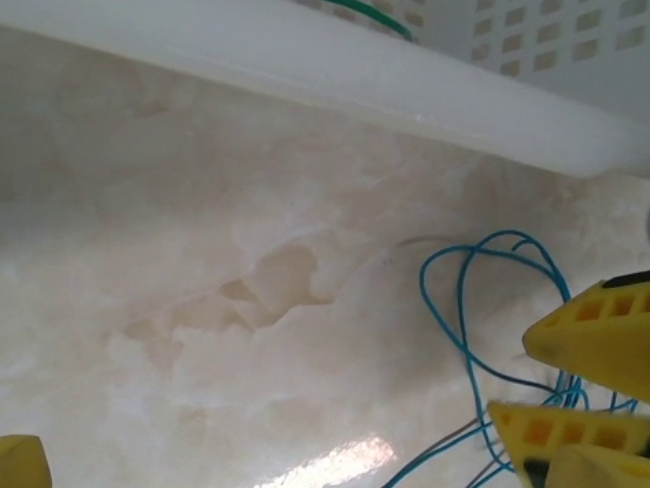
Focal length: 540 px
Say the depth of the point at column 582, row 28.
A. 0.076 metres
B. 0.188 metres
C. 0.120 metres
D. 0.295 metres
B
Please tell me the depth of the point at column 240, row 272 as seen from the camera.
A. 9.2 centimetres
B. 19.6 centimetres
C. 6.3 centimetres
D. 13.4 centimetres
B
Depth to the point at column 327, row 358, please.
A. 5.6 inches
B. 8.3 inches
B
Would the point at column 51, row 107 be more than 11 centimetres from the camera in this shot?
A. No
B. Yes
B
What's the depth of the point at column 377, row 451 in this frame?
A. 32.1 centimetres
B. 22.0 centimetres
B
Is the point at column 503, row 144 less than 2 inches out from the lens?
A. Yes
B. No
B
